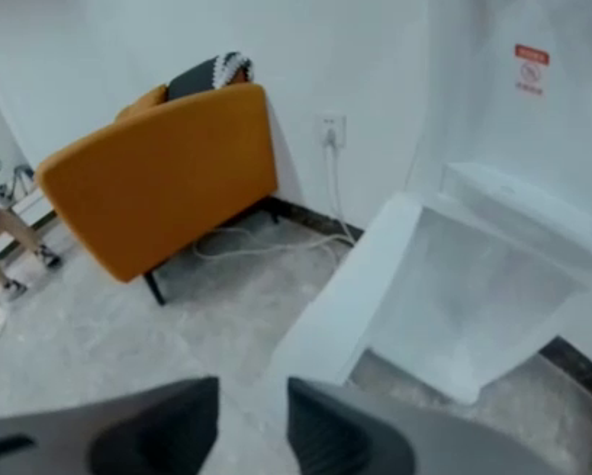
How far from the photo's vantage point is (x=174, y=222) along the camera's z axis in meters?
0.578

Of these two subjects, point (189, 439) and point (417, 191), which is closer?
point (189, 439)

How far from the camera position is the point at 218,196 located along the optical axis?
67.4cm

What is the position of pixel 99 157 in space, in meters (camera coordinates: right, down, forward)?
(-0.422, -0.201, 0.362)

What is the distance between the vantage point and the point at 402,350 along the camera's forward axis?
459mm

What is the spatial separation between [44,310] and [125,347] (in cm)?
67.7

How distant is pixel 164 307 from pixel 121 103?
1907mm

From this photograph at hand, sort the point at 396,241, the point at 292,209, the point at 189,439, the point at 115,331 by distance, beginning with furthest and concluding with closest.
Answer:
1. the point at 292,209
2. the point at 115,331
3. the point at 396,241
4. the point at 189,439

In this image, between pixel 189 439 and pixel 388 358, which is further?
pixel 388 358

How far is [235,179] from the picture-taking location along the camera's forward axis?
2.316 ft

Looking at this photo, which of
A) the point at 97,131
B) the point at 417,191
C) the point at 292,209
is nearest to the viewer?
the point at 417,191

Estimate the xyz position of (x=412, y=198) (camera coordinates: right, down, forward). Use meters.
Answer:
(0.143, -0.050, 0.266)

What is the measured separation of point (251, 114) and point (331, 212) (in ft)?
1.372

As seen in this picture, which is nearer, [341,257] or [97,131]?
[97,131]

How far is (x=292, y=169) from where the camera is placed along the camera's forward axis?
79.3 cm

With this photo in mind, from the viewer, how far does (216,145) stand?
1.989 ft

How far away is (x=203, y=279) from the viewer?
711 millimetres

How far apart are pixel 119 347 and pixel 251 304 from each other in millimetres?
460

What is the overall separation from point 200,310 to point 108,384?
0.373 m

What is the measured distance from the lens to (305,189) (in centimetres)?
80.6

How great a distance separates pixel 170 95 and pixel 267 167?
0.625 metres

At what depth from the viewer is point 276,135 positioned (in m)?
0.748

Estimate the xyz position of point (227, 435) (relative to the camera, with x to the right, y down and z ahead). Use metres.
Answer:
(-0.130, 0.427, 0.341)
